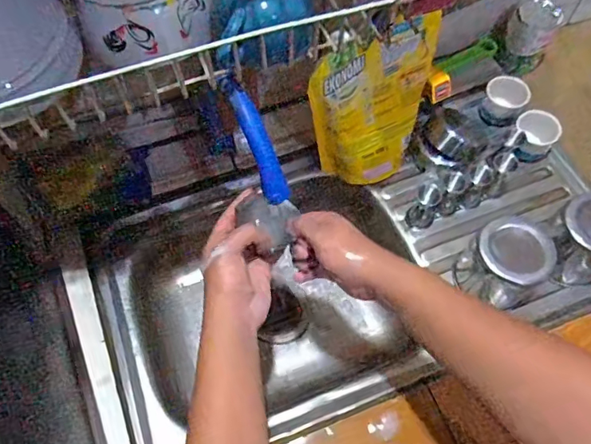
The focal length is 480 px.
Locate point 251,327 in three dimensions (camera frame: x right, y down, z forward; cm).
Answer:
(-4.3, 10.3, 46.8)

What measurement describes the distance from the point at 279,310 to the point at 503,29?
0.62m

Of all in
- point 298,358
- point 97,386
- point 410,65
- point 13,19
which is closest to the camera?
point 13,19

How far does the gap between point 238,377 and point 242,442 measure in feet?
0.17

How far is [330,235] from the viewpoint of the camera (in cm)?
48.3

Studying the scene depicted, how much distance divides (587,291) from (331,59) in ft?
1.62

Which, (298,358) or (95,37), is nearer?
(95,37)

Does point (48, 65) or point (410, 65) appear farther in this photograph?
point (410, 65)

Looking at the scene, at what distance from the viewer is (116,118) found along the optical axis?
2.372ft

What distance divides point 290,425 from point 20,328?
333 millimetres

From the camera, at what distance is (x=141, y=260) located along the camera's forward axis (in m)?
0.77

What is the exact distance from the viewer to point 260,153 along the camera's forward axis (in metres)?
0.46

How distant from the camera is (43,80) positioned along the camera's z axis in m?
0.42

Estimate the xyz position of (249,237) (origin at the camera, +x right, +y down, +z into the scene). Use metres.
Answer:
(-0.048, 0.016, 0.493)

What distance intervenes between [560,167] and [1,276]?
80.9 cm

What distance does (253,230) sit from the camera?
19.64 inches

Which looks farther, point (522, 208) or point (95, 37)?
point (522, 208)

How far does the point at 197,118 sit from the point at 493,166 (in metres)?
0.46

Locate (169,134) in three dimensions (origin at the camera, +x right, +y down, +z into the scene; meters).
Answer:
(-0.202, -0.140, 0.760)

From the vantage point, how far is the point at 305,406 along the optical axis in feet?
2.00

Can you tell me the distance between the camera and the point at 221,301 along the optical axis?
1.494ft

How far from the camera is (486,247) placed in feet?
2.04

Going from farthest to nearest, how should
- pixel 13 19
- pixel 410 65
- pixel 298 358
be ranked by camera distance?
1. pixel 298 358
2. pixel 410 65
3. pixel 13 19
